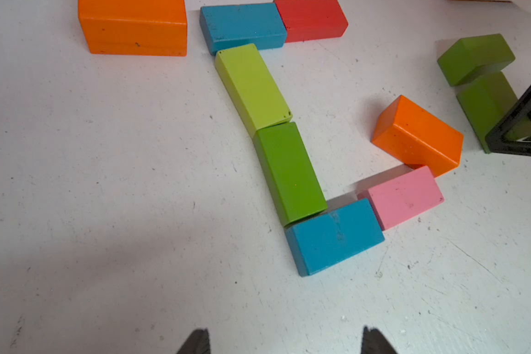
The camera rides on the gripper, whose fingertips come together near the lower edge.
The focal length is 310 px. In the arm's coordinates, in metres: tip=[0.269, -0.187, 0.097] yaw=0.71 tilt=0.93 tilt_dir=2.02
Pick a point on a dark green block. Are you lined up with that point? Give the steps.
Dark green block: at (295, 189)
Where the gripper would land if lowered straight down: (233, 334)
Offset right in the image ≈ 0.032 m
Offset up in the image ≈ 0.077 m
Image right, in the arm's axes = (cos(yaw), sin(yaw)) = (cos(0.71), sin(0.71)) = (0.758, 0.652)
Image up, in the arm's axes = (-sin(yaw), cos(yaw)) = (-0.652, 0.758)
Move = offset right × image right + offset up × image up = 0.032 × (0.758, 0.652) + 0.077 × (-0.652, 0.758) = (-0.026, 0.079) m
Goal = tip + move = (0.269, -0.187) + (-0.026, 0.079) = (0.243, -0.108) m
Distance to move = √((-0.026)² + 0.079²) = 0.083 m
Lined up (within 0.02 m)? 0.083 ≥ 0.02, so no
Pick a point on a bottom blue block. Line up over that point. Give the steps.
Bottom blue block: at (326, 239)
Where the gripper would land if lowered straight down: (233, 334)
Offset right in the image ≈ 0.051 m
Offset up in the image ≈ 0.049 m
Image right, in the arm's axes = (cos(yaw), sin(yaw)) = (cos(0.71), sin(0.71)) = (0.758, 0.652)
Image up, in the arm's axes = (-sin(yaw), cos(yaw)) = (-0.652, 0.758)
Move = offset right × image right + offset up × image up = 0.051 × (0.758, 0.652) + 0.049 × (-0.652, 0.758) = (0.007, 0.070) m
Goal = tip + move = (0.269, -0.187) + (0.007, 0.070) = (0.276, -0.117) m
Distance to move = √(0.007² + 0.070²) = 0.070 m
Lined up already (within 0.02 m)? 0.070 ≥ 0.02, so no
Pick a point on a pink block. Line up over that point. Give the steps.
Pink block: at (408, 195)
Where the gripper would land if lowered straight down: (233, 334)
Offset right in the image ≈ 0.117 m
Offset up in the image ≈ 0.081 m
Image right, in the arm's axes = (cos(yaw), sin(yaw)) = (cos(0.71), sin(0.71)) = (0.758, 0.652)
Image up, in the arm's axes = (-sin(yaw), cos(yaw)) = (-0.652, 0.758)
Move = offset right × image right + offset up × image up = 0.117 × (0.758, 0.652) + 0.081 × (-0.652, 0.758) = (0.036, 0.138) m
Goal = tip + move = (0.269, -0.187) + (0.036, 0.138) = (0.305, -0.049) m
Distance to move = √(0.036² + 0.138²) = 0.143 m
Lined up already (within 0.02 m)? 0.143 ≥ 0.02, so no
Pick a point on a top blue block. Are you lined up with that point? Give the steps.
Top blue block: at (234, 25)
Where the gripper would land if lowered straight down: (233, 334)
Offset right in the image ≈ -0.014 m
Offset up in the image ≈ 0.189 m
Image right, in the arm's axes = (cos(yaw), sin(yaw)) = (cos(0.71), sin(0.71)) = (0.758, 0.652)
Image up, in the arm's axes = (-sin(yaw), cos(yaw)) = (-0.652, 0.758)
Move = offset right × image right + offset up × image up = -0.014 × (0.758, 0.652) + 0.189 × (-0.652, 0.758) = (-0.134, 0.134) m
Goal = tip + move = (0.269, -0.187) + (-0.134, 0.134) = (0.135, -0.053) m
Distance to move = √((-0.134)² + 0.134²) = 0.190 m
Lined up (within 0.02 m)? 0.190 ≥ 0.02, so no
